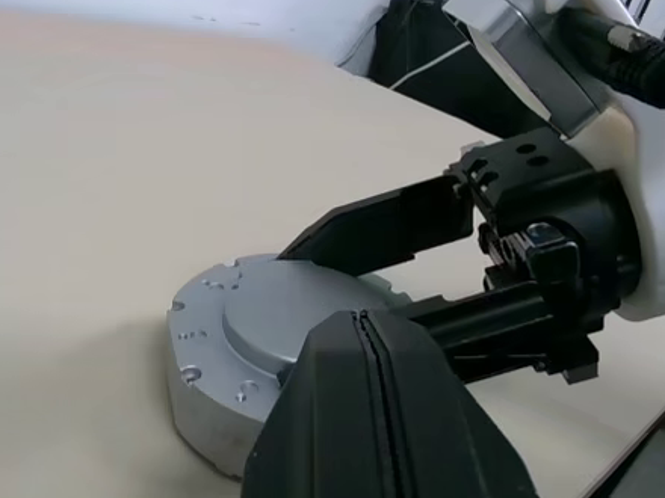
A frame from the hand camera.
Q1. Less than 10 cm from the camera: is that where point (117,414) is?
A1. No.

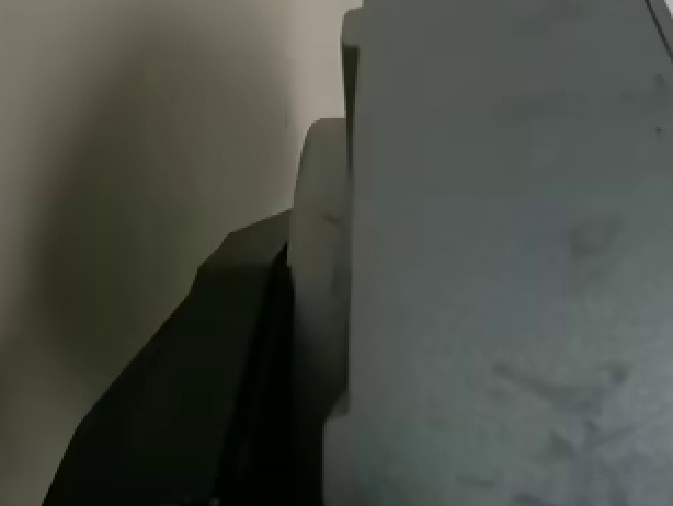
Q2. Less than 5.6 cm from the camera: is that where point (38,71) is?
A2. No.

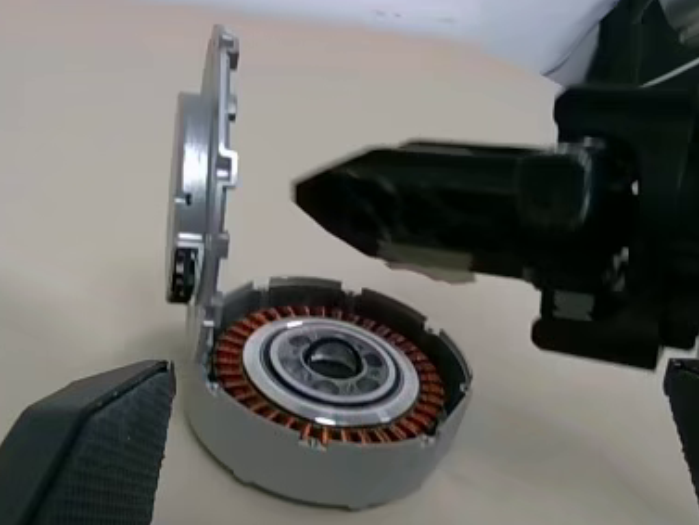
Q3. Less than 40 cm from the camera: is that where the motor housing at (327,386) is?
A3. Yes.

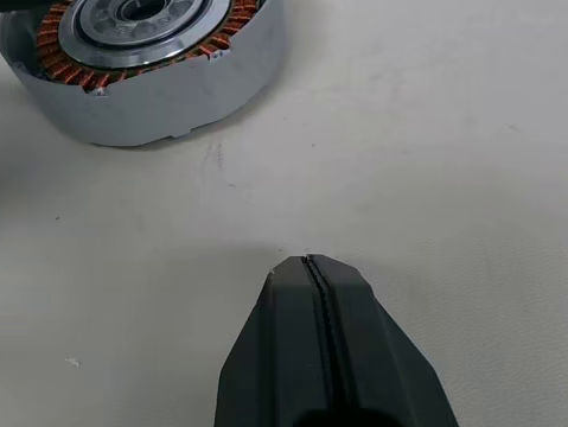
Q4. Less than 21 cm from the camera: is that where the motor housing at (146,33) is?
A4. Yes.

